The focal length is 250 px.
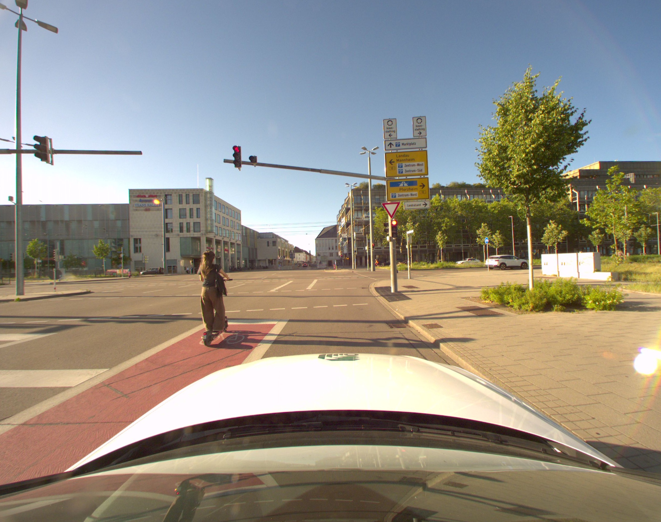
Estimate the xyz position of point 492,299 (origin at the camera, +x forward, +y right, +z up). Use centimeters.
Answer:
(784, 497, -125)

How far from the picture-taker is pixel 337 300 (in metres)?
9.35

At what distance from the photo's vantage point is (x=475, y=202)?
5697cm

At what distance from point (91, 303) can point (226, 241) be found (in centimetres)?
7102

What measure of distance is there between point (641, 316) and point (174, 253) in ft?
237

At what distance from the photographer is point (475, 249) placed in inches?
2702

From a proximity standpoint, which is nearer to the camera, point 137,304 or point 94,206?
point 137,304

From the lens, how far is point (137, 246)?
6065 centimetres

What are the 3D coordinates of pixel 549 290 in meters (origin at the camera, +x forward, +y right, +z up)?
(6.53, 5.67, -0.81)

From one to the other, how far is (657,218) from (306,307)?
301 feet

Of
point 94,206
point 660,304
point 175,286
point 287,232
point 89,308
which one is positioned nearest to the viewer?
point 660,304

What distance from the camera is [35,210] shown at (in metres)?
58.7

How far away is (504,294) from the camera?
22.4ft

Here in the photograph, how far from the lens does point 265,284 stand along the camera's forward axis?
17.5 meters

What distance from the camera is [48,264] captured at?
55514 mm

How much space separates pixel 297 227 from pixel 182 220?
40.6 meters

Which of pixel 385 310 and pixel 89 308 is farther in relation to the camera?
pixel 89 308

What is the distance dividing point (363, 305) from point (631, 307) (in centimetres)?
660

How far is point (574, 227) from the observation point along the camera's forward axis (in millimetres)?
59191

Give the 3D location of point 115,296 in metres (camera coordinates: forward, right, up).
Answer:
(11.80, -10.47, -1.75)

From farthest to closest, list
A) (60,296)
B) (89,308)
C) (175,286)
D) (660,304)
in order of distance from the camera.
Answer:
(175,286) > (60,296) > (89,308) > (660,304)

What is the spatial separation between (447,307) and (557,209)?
76.4 m

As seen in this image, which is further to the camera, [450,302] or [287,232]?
[287,232]
